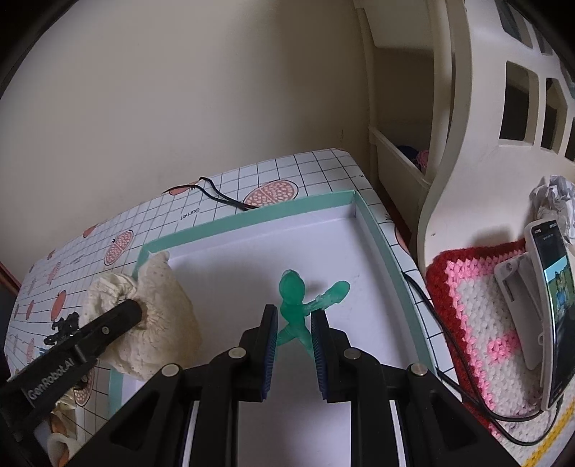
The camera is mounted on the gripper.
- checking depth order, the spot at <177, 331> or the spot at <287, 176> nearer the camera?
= spot at <177, 331>
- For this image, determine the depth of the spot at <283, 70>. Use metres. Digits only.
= 0.268
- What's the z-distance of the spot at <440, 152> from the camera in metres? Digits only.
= 0.173
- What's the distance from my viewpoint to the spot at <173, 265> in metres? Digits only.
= 0.212
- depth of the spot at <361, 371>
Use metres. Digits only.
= 0.067
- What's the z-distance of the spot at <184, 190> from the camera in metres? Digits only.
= 0.324
